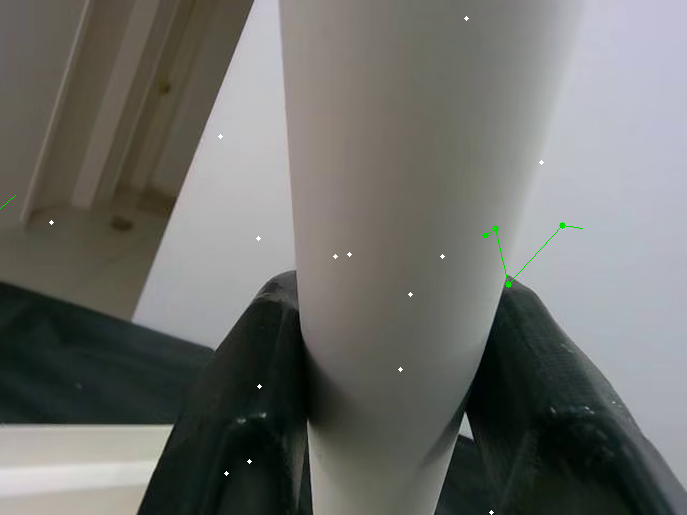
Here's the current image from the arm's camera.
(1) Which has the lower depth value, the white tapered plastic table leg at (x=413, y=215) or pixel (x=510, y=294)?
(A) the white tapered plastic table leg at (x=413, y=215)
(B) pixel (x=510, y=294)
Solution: (A) the white tapered plastic table leg at (x=413, y=215)
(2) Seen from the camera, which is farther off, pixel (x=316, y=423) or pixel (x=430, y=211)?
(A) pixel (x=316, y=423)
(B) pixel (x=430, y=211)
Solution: (A) pixel (x=316, y=423)
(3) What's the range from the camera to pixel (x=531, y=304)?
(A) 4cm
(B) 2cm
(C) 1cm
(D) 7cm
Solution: (D) 7cm
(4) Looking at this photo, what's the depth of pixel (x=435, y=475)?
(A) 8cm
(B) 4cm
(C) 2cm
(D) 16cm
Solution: (A) 8cm
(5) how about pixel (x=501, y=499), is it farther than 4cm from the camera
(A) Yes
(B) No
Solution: (A) Yes
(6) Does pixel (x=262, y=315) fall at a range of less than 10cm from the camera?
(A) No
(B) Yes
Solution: (B) Yes
